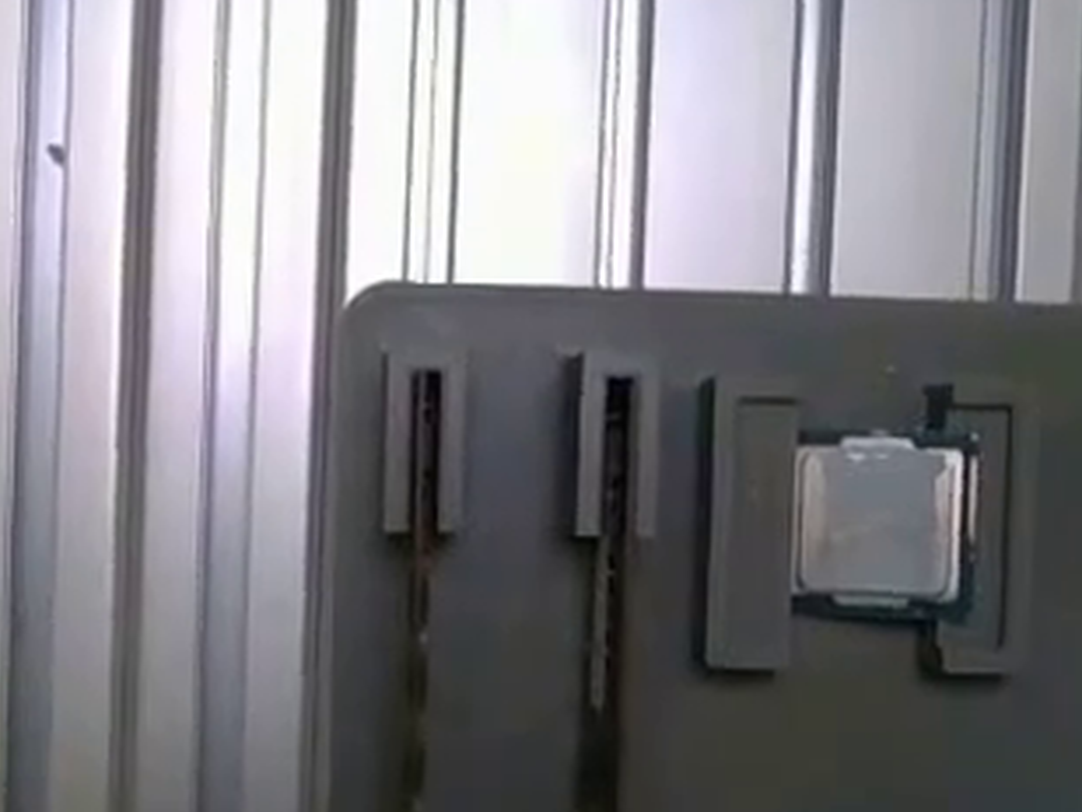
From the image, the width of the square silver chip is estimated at 0.032m.
